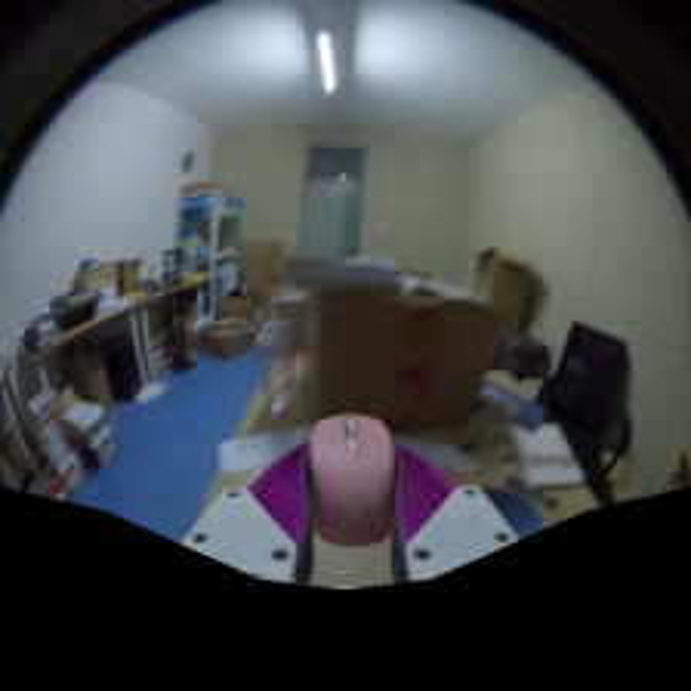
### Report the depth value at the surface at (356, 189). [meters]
Roughly 3.407 m from the viewpoint.

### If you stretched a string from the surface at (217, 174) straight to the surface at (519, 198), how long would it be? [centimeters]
Looks like 420.6 cm.

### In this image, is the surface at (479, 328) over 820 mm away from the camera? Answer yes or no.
no

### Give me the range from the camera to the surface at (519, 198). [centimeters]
It's about 204.5 cm away.

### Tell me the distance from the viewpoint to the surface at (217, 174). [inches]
About 128.8 in from the camera.

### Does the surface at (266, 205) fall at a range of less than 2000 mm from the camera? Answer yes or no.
no

